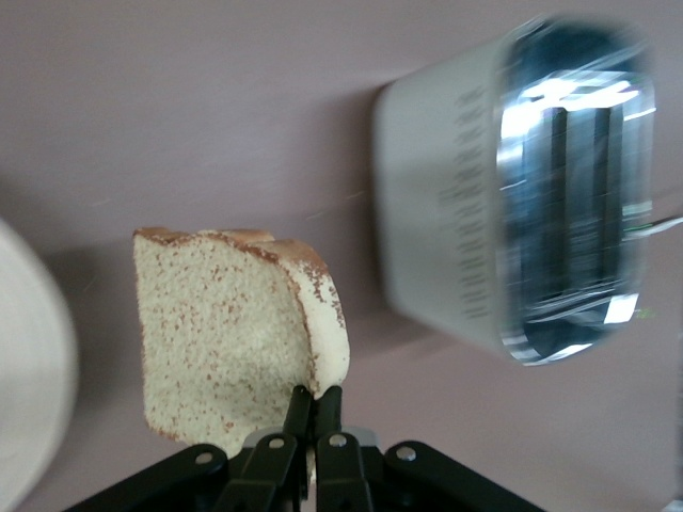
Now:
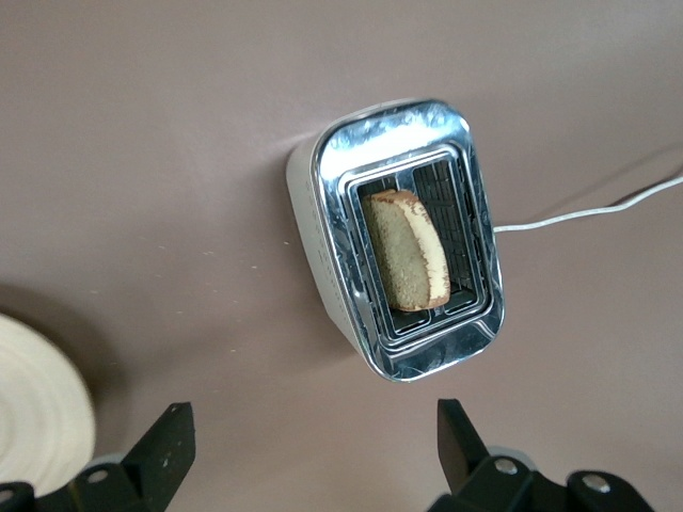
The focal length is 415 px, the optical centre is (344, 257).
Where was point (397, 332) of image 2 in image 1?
[538, 299]
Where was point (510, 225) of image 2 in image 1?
hidden
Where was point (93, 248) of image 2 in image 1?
[109, 139]
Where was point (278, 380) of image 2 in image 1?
hidden
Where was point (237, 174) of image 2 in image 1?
[314, 96]
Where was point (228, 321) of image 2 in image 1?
hidden
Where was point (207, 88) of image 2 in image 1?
out of view
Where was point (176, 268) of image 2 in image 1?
[216, 195]
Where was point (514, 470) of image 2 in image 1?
on the gripper
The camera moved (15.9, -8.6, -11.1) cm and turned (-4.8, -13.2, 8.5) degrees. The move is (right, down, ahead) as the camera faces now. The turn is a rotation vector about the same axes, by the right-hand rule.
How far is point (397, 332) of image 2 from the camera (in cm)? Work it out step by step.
Match in image 1: (538, 299)
Lens distortion: small
Without the rotation = (538, 299) rotated by (4.8, 13.2, -8.5) degrees = (673, 226)
Shift in x = 673 - 397 = 276 px
Pixels from centre = 673 - 344 = 329 px
Depth = (focal length * move right - pixels from centre * move ahead) / shift = (415 * 15.9 - 329 * (-11.1)) / 276 = (6598.5 - (-3651.9)) / 276 = 10250.4 / 276 = 37.1 cm
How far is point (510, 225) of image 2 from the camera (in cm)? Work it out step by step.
Match in image 1: hidden, so can't triangulate
Depth by eye: about 59.1 cm
